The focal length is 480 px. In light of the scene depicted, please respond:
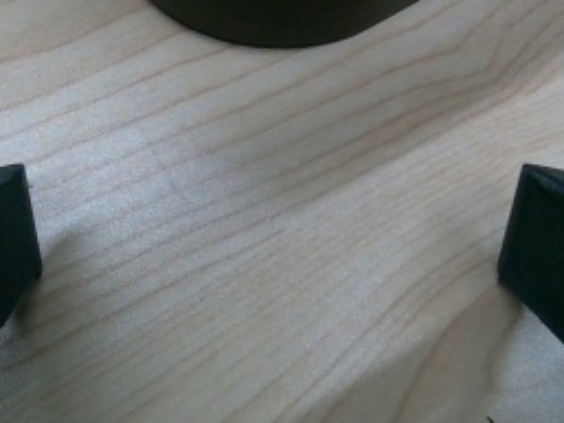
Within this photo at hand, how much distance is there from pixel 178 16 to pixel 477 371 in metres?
0.10

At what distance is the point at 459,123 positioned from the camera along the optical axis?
0.372 ft

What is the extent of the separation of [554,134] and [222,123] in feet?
0.25

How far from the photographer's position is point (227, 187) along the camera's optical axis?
0.10m

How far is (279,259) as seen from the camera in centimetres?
9.6

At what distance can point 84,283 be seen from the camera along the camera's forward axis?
0.09 meters

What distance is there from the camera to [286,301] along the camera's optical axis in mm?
94

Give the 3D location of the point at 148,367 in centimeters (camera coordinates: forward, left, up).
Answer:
(8.6, 2.5, -2.9)

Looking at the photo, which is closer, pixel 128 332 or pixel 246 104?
pixel 128 332

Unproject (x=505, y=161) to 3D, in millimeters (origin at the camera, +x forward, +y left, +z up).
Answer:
(111, -50, 11)

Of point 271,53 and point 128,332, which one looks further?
point 271,53

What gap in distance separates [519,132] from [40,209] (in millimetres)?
108

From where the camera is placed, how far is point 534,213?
0.268 ft

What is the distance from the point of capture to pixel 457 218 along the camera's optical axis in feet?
0.34

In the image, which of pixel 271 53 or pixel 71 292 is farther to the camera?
pixel 271 53

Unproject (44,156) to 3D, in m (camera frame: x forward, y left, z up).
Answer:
(0.098, 0.052, 0.012)

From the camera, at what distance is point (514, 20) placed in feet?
0.42

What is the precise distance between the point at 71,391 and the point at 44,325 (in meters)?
0.01

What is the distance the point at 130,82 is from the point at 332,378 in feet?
0.25

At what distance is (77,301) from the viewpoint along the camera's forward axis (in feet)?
0.29
